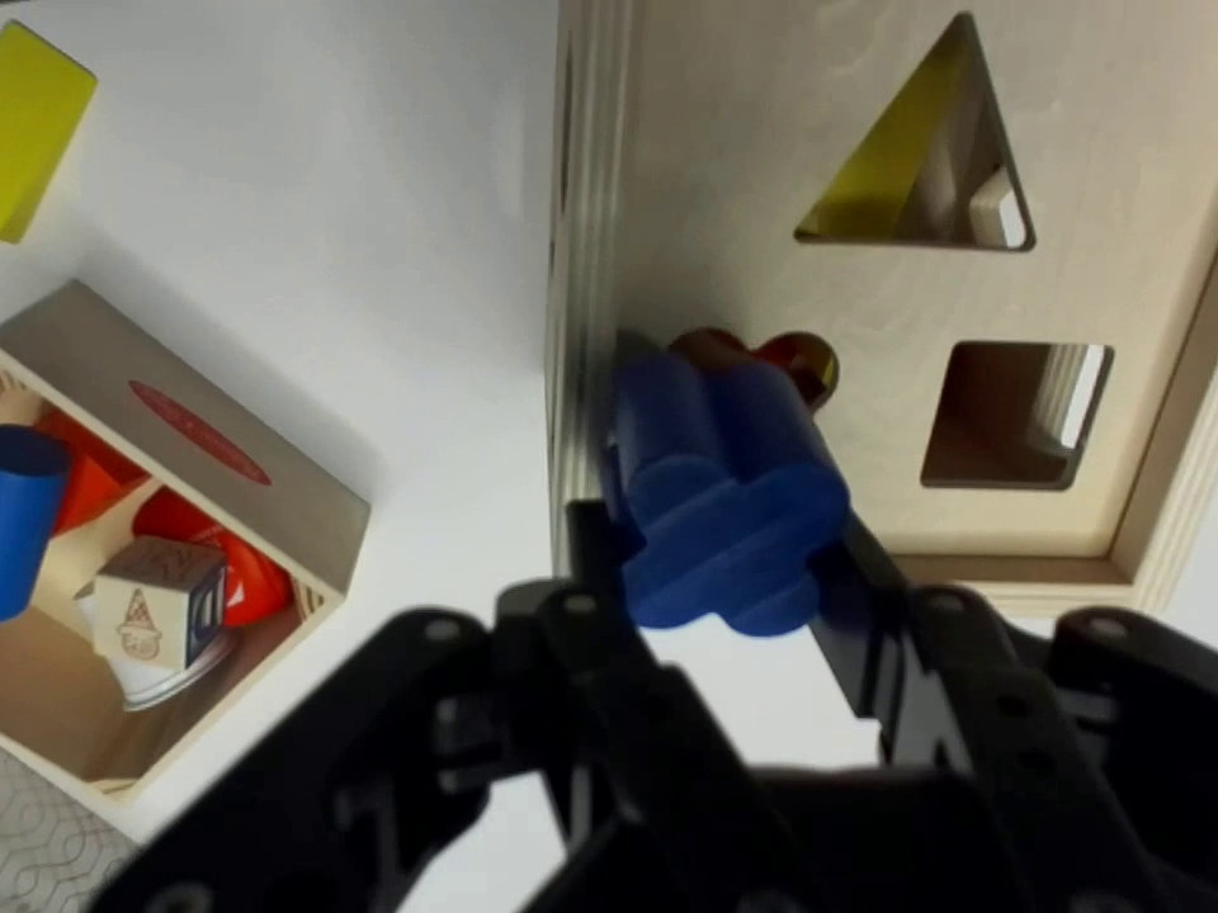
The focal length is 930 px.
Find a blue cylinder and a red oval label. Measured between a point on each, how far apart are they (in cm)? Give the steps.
Blue cylinder: at (17, 460), depth ≈ 28.7 cm
Red oval label: at (187, 422), depth ≈ 30.6 cm
Difference in the image plane ≈ 4.7 cm
Depth difference = 30.6 − 28.7 = 1.9 cm
Distance = √(difference in the image plane² + depth difference²) = √(4.7² + 1.9²) = 5.1 cm
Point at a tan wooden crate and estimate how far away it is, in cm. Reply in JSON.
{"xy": [12, 673], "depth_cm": 34.1}
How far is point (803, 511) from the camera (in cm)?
14.4
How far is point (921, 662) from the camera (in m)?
0.11
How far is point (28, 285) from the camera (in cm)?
31.9
